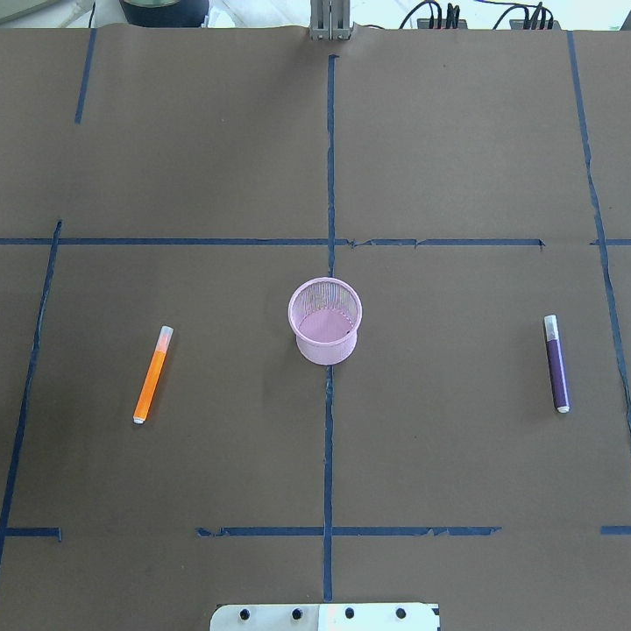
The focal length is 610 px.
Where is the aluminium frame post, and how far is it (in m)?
(329, 19), 0.989 m
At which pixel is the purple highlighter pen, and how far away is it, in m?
(557, 372), 0.826 m
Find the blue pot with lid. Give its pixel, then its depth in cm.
(151, 13), 109.6 cm
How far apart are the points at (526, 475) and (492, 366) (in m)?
0.146
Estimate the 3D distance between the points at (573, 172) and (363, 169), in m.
0.324
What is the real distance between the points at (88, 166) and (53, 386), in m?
0.346
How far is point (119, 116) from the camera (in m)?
0.974
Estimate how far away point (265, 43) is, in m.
1.033
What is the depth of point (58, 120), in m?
0.974
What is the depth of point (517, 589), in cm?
73.5
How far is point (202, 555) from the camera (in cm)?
74.5
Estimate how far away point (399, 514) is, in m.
0.764
